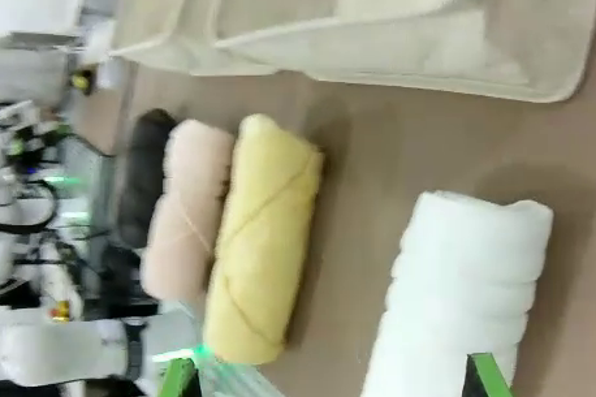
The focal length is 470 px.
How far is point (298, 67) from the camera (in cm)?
36.7
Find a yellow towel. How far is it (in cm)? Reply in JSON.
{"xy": [277, 167], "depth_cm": 39.0}
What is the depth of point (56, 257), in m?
2.162
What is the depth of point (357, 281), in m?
0.398
